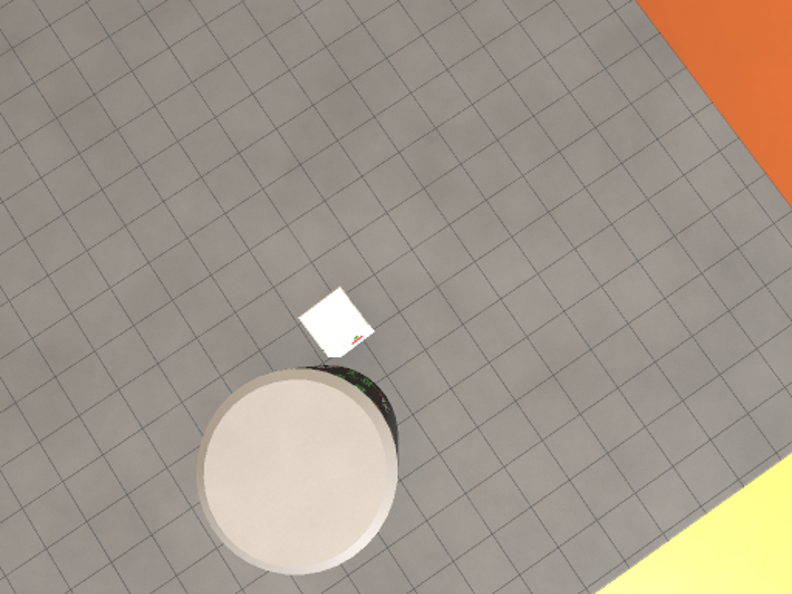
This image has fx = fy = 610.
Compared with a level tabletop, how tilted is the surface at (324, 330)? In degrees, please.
0
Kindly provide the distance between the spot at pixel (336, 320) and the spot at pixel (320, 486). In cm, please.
8
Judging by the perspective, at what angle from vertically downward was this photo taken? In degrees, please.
6
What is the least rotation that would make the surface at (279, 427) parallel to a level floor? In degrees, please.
0
